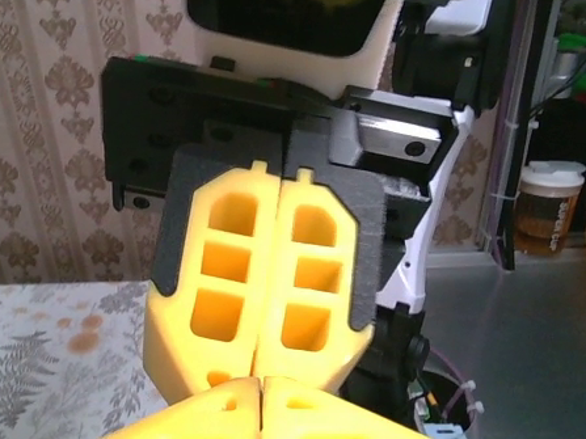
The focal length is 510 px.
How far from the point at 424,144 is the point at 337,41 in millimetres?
48

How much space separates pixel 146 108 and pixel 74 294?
0.68m

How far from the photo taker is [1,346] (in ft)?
2.09

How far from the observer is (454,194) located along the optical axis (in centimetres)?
81.4

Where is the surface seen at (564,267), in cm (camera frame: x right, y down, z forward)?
(40.7, 7.3, 80.3)

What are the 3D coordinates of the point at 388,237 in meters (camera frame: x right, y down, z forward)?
(0.031, 0.006, 0.173)

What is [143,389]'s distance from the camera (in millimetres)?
581

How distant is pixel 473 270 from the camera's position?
2.628ft

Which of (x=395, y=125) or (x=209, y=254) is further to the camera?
(x=395, y=125)

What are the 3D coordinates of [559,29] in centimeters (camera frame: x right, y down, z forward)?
(35.9, -25.7, 71.5)

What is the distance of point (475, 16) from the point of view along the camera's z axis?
16.52 inches

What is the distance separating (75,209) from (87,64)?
0.23 meters

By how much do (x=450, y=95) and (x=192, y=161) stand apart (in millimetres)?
391

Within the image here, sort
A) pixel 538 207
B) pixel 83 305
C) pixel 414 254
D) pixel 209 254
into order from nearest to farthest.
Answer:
pixel 209 254, pixel 414 254, pixel 83 305, pixel 538 207

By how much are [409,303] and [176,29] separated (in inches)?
17.87

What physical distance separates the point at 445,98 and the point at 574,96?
103.3 cm

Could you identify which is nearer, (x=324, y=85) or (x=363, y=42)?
(x=363, y=42)

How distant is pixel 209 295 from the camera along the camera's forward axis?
11.2cm

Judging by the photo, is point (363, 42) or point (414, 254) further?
point (414, 254)

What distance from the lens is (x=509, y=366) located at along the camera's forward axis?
62.5 cm

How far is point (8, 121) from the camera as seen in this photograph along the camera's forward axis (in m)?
0.70

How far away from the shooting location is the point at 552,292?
75.1 cm

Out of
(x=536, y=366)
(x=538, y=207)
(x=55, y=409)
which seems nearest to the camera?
(x=55, y=409)
